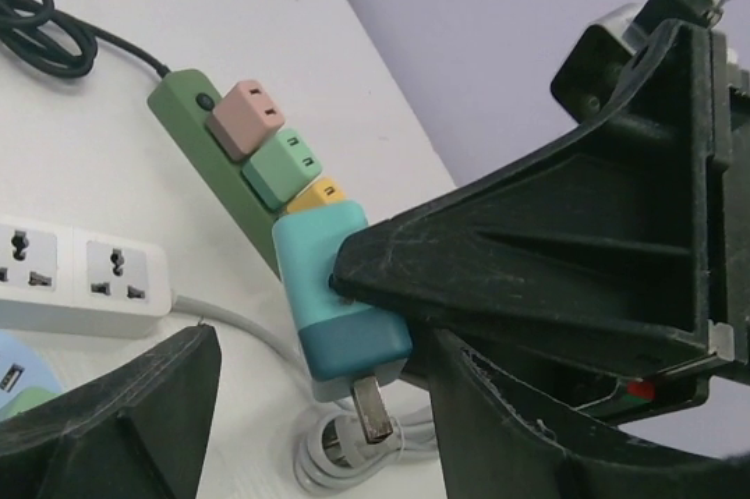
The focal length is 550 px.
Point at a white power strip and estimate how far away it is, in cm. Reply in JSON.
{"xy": [2, 271], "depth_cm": 25.8}
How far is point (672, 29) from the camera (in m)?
0.15
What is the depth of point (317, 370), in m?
0.13
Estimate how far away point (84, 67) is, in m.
0.36
